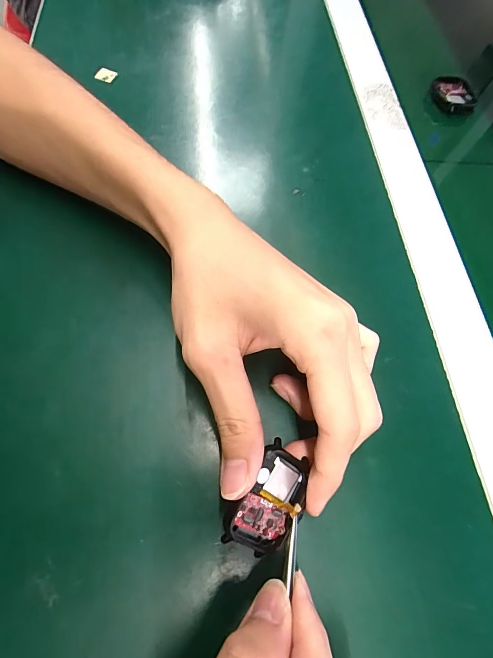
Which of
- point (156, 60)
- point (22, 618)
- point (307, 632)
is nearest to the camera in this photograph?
point (307, 632)

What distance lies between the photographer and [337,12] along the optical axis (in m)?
0.501

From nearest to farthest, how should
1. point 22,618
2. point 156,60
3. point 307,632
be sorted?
point 307,632, point 22,618, point 156,60

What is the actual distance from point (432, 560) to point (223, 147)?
0.311 metres

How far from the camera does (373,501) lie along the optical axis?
0.593 ft

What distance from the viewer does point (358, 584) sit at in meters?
0.167

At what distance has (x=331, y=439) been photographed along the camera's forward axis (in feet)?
0.482

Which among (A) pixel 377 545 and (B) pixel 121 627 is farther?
(A) pixel 377 545

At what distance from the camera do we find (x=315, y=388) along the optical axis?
0.145 metres

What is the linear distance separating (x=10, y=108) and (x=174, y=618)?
28.8cm

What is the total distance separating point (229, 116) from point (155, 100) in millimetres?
65

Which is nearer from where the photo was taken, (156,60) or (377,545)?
(377,545)

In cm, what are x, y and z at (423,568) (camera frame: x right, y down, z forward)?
(8.9, 12.1, 17.1)

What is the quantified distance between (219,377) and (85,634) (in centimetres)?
12.8

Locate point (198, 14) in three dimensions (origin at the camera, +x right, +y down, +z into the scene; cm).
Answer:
(-5.0, -32.8, 35.2)

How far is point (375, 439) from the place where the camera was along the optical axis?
0.623 feet

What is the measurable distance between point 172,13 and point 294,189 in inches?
10.02

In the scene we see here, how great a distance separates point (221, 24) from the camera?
0.343 metres

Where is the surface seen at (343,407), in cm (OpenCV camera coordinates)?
(4.1, 3.3, 14.3)

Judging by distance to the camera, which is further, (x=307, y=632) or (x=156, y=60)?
(x=156, y=60)

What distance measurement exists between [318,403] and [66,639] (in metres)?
0.152

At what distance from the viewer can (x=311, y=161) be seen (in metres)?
0.278

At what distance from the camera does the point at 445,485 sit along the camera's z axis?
186 mm
